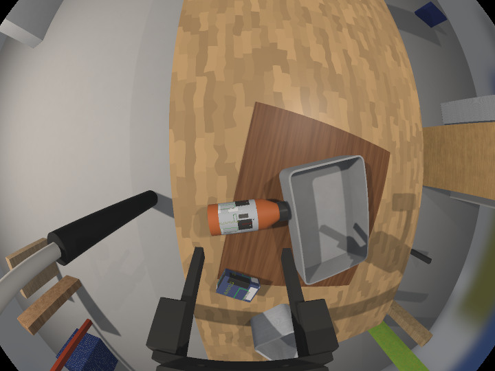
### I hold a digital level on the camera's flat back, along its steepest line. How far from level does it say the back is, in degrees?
9°

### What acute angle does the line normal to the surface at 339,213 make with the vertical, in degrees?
0°

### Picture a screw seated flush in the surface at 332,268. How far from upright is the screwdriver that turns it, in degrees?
90°

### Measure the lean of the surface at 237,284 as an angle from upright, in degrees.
89°

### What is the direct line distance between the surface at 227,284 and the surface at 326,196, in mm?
231 millimetres

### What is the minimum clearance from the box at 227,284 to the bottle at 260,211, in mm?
78 millimetres

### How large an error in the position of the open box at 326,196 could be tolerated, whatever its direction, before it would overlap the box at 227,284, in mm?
74 millimetres

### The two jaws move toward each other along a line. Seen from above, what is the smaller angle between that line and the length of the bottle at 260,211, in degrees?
7°

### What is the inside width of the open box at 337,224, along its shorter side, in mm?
131 millimetres

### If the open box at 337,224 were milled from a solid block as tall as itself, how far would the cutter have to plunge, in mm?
46 millimetres

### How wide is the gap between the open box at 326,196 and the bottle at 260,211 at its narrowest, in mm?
4 millimetres

